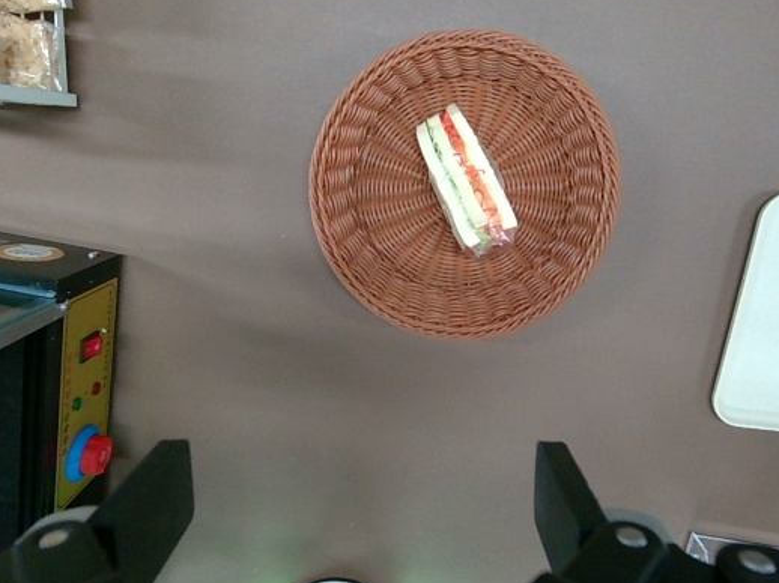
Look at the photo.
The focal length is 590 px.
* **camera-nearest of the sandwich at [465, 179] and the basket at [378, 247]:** the sandwich
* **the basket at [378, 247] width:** 293mm
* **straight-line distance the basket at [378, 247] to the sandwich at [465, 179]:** 140mm
